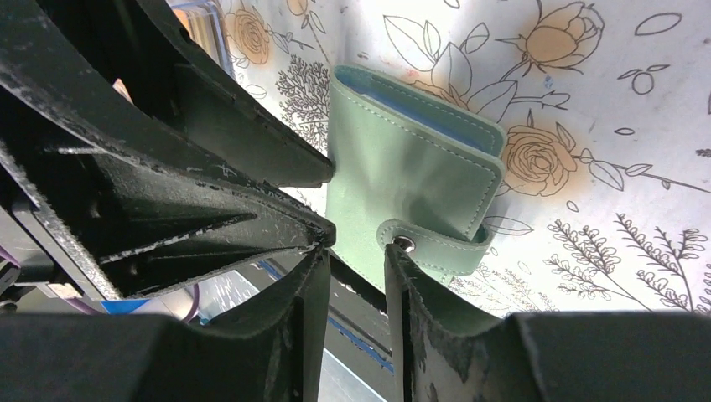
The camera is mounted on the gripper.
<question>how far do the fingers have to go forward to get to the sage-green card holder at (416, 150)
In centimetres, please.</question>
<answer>1.5 centimetres</answer>
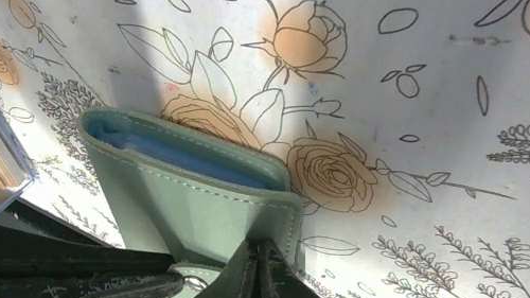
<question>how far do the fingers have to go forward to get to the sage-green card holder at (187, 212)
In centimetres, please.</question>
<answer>0.8 centimetres</answer>
